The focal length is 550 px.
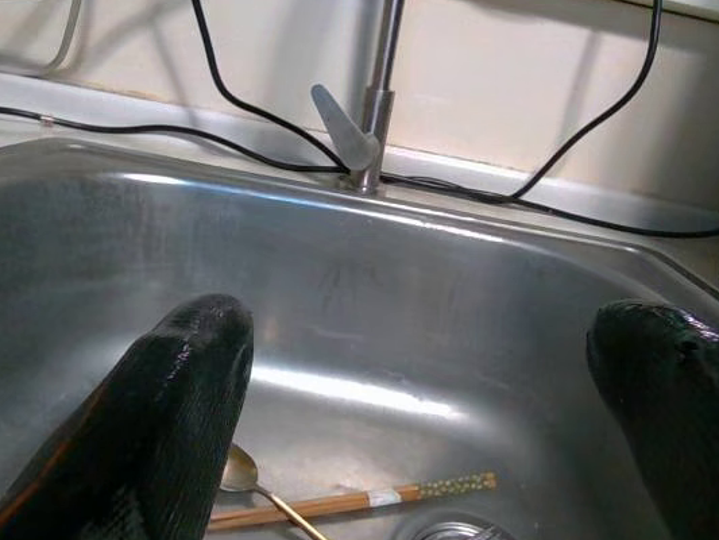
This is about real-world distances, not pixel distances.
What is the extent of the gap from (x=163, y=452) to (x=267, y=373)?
1.473 feet

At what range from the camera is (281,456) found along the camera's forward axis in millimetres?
439

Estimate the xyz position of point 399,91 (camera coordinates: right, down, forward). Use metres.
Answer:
(0.040, -0.173, 0.532)

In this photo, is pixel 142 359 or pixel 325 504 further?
pixel 325 504

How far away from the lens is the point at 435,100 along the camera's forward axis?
534 mm

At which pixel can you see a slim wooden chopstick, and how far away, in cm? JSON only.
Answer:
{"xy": [355, 502], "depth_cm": 40.5}

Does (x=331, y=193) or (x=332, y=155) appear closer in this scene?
(x=331, y=193)

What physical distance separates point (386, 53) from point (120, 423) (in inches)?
17.51

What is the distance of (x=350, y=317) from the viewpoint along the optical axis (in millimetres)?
494

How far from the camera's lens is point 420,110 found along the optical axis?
53.8cm

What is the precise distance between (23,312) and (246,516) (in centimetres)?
21.6

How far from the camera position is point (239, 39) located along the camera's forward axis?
523 mm

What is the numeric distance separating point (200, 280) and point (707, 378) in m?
0.45

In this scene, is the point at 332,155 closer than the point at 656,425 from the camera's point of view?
No

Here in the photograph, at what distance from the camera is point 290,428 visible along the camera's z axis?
465 millimetres

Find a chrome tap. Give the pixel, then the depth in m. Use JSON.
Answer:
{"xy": [377, 119], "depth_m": 0.477}

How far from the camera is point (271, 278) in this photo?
48.4 centimetres

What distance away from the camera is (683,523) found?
7.1 cm

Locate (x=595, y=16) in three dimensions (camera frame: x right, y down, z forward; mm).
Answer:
(217, -233, 496)
